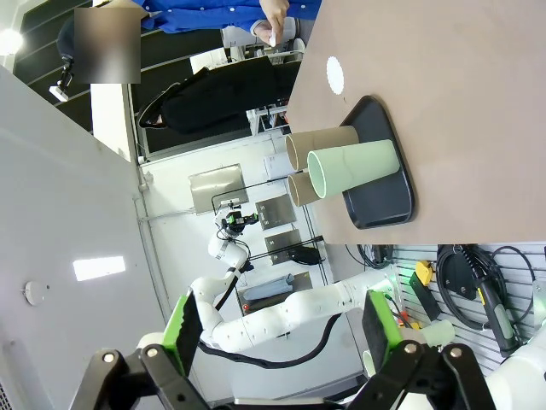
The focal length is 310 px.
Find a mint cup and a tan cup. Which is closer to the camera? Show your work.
Mint cup: at (339, 168), depth ≈ 51.1 cm
Tan cup: at (302, 143), depth ≈ 65.4 cm
Comparison: 51.1 < 65.4
Closer: mint cup
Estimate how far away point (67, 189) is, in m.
2.212
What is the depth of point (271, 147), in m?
4.557
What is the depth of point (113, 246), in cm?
290.2
